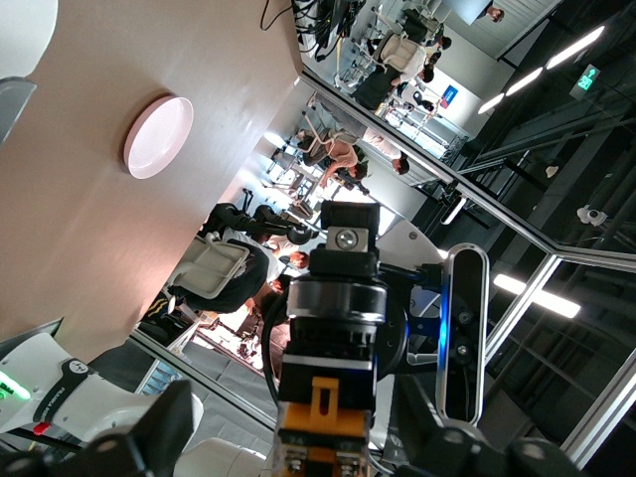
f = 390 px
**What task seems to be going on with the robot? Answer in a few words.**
Unclear, possibly handling tableware

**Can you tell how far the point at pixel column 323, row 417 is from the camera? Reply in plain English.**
Estimated at 141 mm.

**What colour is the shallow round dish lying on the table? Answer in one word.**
Pink

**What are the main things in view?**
Robot arms, a table with a shallow round dish, people, chairs, ceiling lights and a metal frame are in view.

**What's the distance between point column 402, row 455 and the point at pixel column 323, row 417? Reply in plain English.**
My estimate is 178 mm.

